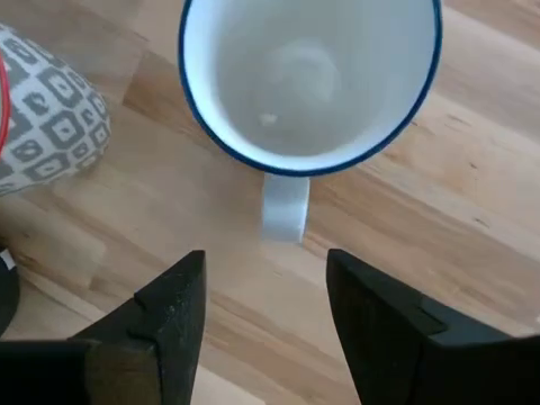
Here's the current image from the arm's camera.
You're trying to reach the blue-rimmed mug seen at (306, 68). Move left or right? right
Given the gripper's current pointing direction, how far ahead of the fingertips is the blue-rimmed mug in millimeters? 121 millimetres
